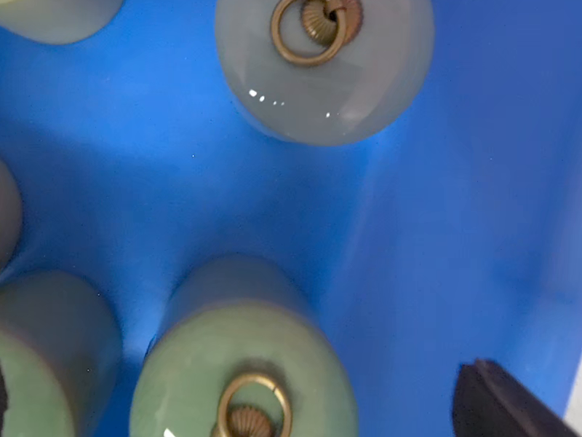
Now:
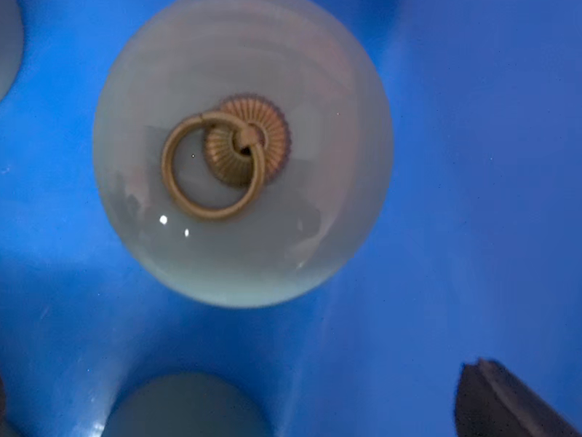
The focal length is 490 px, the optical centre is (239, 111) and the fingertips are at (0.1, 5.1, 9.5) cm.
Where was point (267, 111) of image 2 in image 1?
out of view
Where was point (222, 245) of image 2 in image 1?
[309, 86]
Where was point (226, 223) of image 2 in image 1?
[314, 68]
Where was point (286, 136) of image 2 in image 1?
[360, 12]
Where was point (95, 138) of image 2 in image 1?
[218, 11]
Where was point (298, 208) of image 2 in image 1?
[365, 65]
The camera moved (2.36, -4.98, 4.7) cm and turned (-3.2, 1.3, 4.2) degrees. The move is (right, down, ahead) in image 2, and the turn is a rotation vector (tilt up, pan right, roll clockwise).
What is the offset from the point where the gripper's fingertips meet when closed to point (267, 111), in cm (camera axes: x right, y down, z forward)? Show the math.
In image 1: out of view, so can't triangulate
Depth by eye: about 11.8 cm
Right of the camera = (x - centre x) * depth / focal length = (267 - 239) * 11.8 / 490 = 0.7 cm
Down from the camera = (y - centre y) * depth / focal length = (111 - 111) * 11.8 / 490 = 0.0 cm
From the fingertips = (right, down, depth) - fingertips = (0.7, 0.0, 11.8) - (0.1, 5.1, 9.5) = (0.6, -5.1, 2.3) cm
Between the fingers? no
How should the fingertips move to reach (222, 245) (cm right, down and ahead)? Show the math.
In image 1: (309, 86)
Lens distortion: small
With the camera's turn undone = (309, 86) rotated by (3.2, -1.3, -4.2) degrees = (295, 54)
Shift in y = 54 - 245 = -191 px
Pixels from centre = 54 - 111 = -57 px
Depth = (focal length * move down - pixels from centre * move ahead) / shift = (490 * (-4.98) - (-57) * 4.7) / (-191) = (-2440.2 - (-267.9)) / (-191) = -2172.3 / (-191) = 11.4 cm
Right of the camera: about -0.4 cm
Down from the camera: about 2.9 cm
From the fingertips = (right, down, depth) - fingertips = (-0.4, 2.9, 11.4) - (0.1, 5.1, 9.5) = (-0.5, -2.2, 1.9) cm
Between the fingers? no
